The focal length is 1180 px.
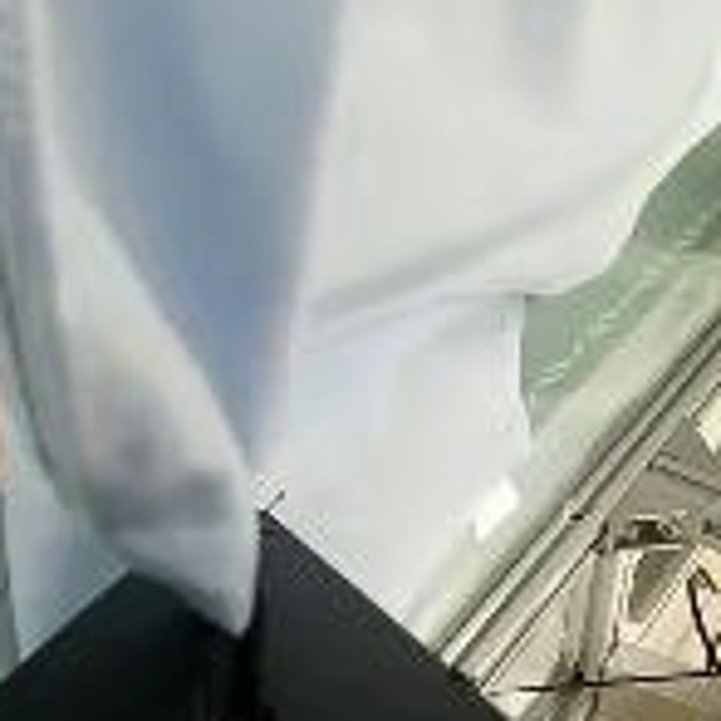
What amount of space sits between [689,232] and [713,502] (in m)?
0.101

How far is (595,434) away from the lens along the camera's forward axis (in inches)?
17.43

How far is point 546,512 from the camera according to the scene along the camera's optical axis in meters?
0.430

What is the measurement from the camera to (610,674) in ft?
1.761

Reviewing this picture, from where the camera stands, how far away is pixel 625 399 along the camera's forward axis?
0.458 m

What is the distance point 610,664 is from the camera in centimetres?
53.1

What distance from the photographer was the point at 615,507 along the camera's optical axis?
17.90 inches

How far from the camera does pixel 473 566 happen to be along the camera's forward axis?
389mm

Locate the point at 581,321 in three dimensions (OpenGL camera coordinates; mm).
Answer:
(71, 13, -390)

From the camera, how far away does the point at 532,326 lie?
1.169 ft

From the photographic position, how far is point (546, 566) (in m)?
0.441

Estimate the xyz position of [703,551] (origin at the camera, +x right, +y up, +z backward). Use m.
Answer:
(0.134, -0.075, -0.475)

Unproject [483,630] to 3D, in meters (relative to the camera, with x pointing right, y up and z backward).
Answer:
(0.043, -0.095, -0.418)
